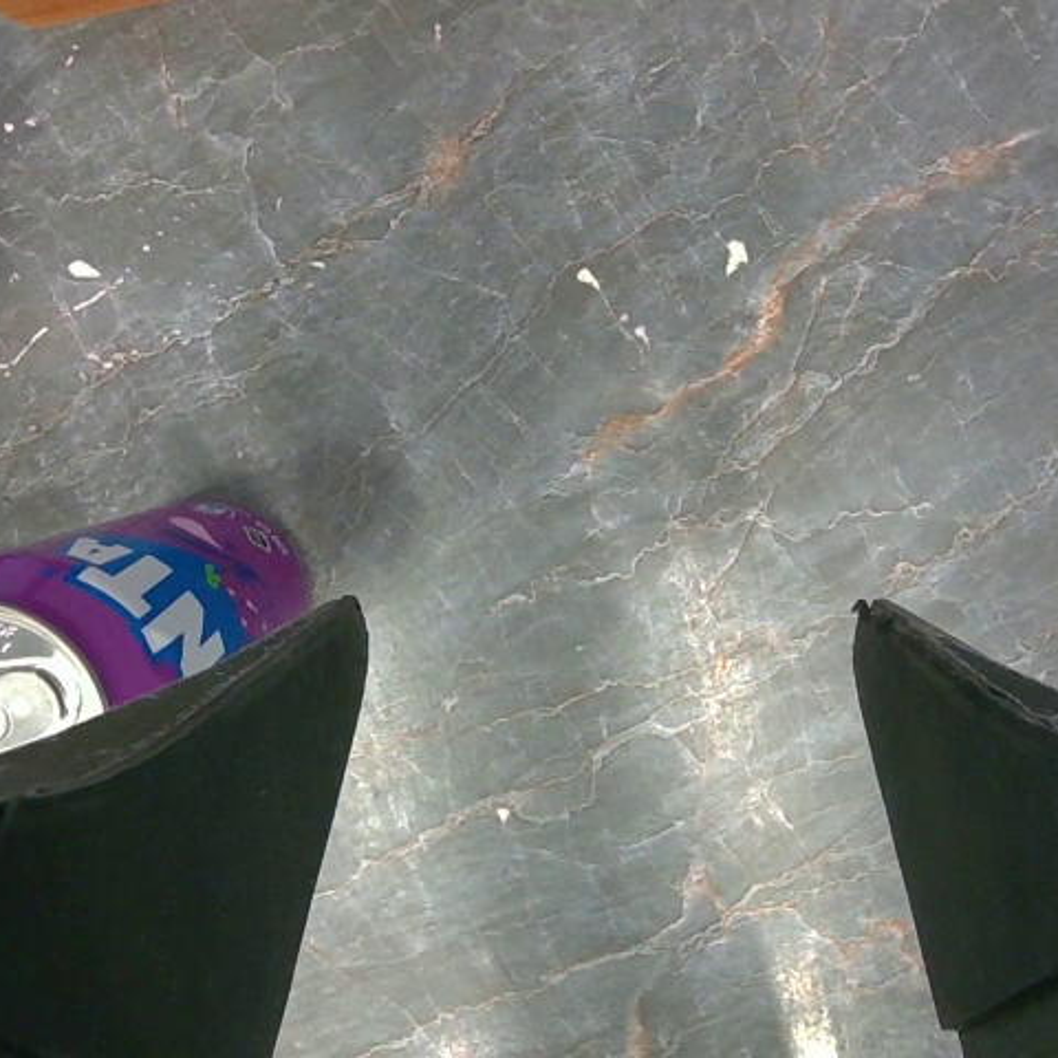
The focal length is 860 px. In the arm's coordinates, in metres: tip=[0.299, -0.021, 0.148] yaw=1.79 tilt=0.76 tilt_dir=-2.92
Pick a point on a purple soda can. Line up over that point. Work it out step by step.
Purple soda can: at (36, 638)
Spot straight below the gripper: (609, 529)
Offset right in the picture ≈ -0.116 m
Offset up in the picture ≈ -0.008 m
Picture right, in the arm's axes = (cos(yaw), sin(yaw)) = (cos(1.79), sin(1.79)) = (-0.217, 0.976)
Picture up, in the arm's axes = (-sin(yaw), cos(yaw)) = (-0.976, -0.217)
Move = offset right × picture right + offset up × picture up = -0.116 × (-0.217, 0.976) + (-0.008) × (-0.976, -0.217) = (0.033, -0.111) m
New position = tip + move = (0.299, -0.021) + (0.033, -0.111) = (0.332, -0.132) m
Distance to move = √(0.033² + (-0.111)²) = 0.116 m
Lined up before the move (within 0.02 m)? 0.116 ≥ 0.02, so no
